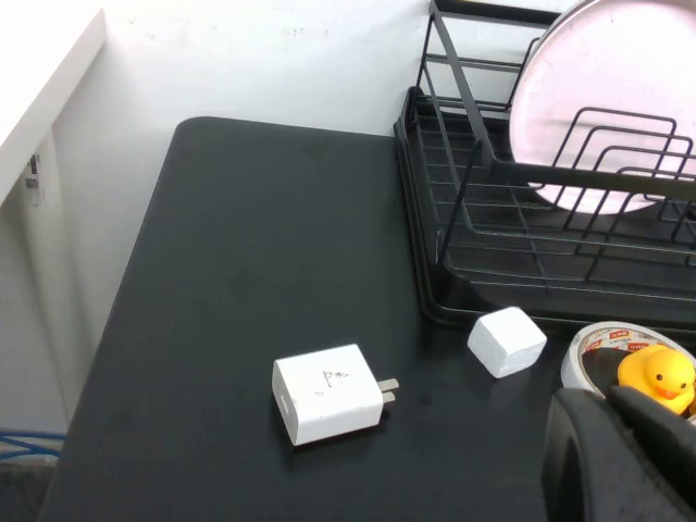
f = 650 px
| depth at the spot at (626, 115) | 55.7cm |
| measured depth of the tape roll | 48.0cm |
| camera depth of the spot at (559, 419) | 10.6cm |
